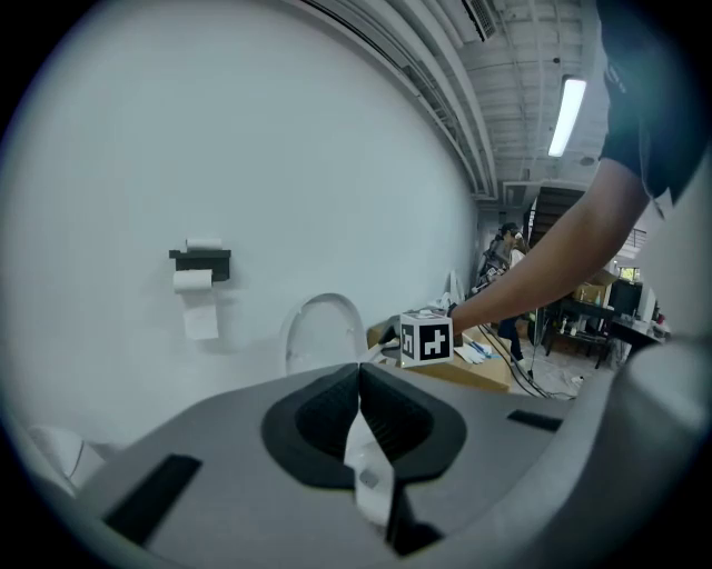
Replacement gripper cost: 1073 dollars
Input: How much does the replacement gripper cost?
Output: 1073 dollars
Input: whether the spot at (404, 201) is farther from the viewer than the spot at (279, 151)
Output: Yes
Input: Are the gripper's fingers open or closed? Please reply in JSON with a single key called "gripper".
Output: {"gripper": "closed"}
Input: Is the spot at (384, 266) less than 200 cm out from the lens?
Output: Yes
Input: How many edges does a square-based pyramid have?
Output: Eight edges
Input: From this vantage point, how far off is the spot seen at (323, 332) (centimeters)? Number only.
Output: 54.6
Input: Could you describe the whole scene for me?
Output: A gripper with dark fingers is in front of a plain pale wall, where toilet paper hangs from a dark holder and a white toilet lid stands upright. On the right, someone's bare arm reaches in near a cube with black and white markers. Behind that is a cluttered indoor space with other people, tables, cables and a bright ceiling light.
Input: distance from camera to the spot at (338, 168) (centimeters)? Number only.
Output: 66.1
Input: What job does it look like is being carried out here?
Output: Possibly tending to a toilet
